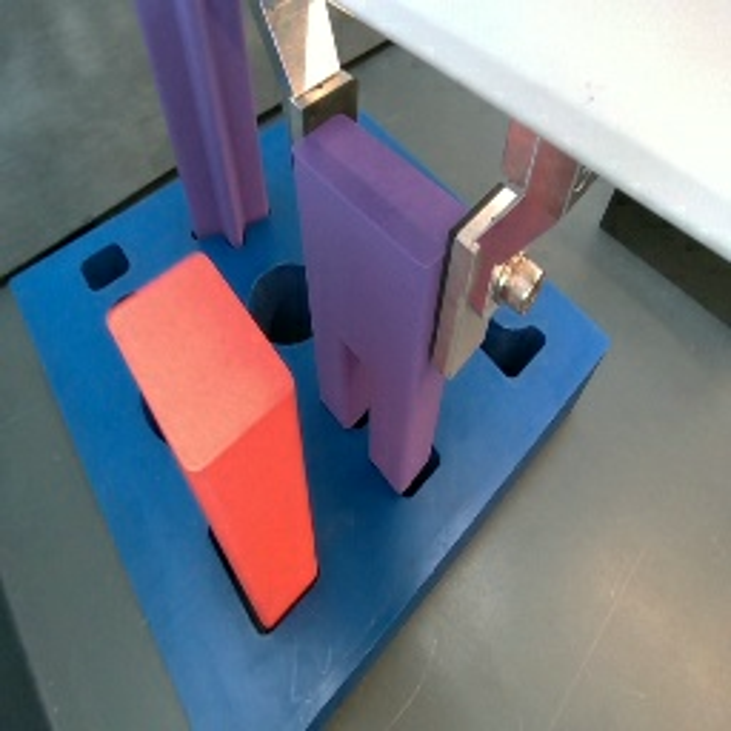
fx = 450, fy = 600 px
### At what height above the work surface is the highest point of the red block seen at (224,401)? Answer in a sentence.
The top of the red block seen at (224,401) is 15.1 cm above the work surface.

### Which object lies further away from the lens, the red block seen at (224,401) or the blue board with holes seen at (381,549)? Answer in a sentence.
Out of the red block seen at (224,401) and the blue board with holes seen at (381,549), the one further from the camera is the blue board with holes.

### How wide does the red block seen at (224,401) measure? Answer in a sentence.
The red block seen at (224,401) is roughly 2.5 cm across.

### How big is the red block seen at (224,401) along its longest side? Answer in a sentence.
The span of the red block seen at (224,401) along its longest direction is 10.0 cm.

